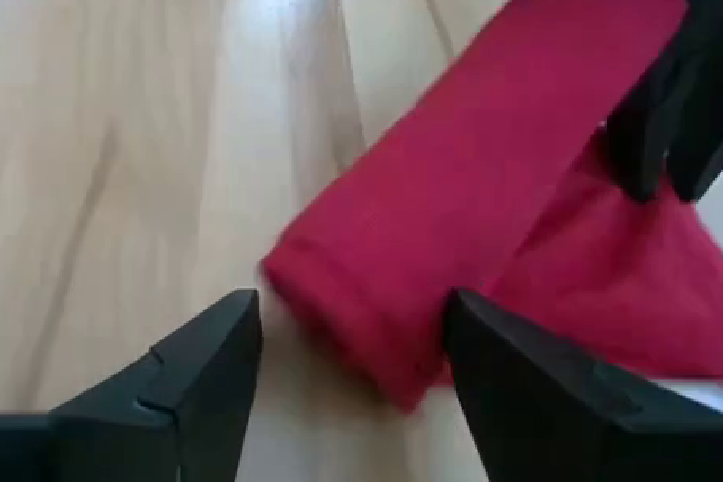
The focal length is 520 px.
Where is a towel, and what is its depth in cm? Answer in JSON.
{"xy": [480, 206], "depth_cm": 11.6}
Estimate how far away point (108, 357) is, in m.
0.113
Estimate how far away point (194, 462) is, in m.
0.068
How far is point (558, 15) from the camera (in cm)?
13.6
